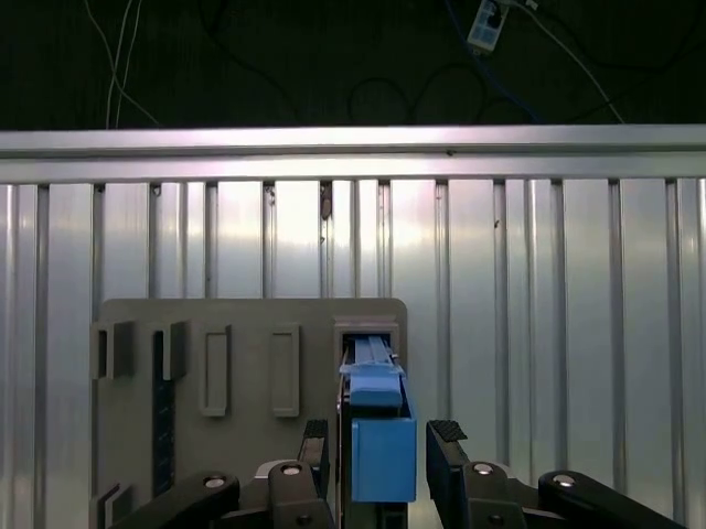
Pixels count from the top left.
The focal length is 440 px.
* **the spot at pixel x=91, y=435 camera depth:** 29.8 centimetres.
* **the spot at pixel x=18, y=413 to the spot at pixel x=446, y=289 dist:** 30.9 centimetres.
* **deeper of the spot at pixel x=386, y=223 and the spot at pixel x=298, y=82:** The spot at pixel x=298, y=82.
* **the spot at pixel x=446, y=289 depth value:** 30.3 centimetres.
* **measured depth of the spot at pixel x=18, y=413:** 30.1 centimetres.
* **est. distance the spot at pixel x=298, y=82 to the spot at pixel x=610, y=146:** 98.9 centimetres.
* **estimated depth of the spot at pixel x=610, y=146:** 30.1 centimetres.
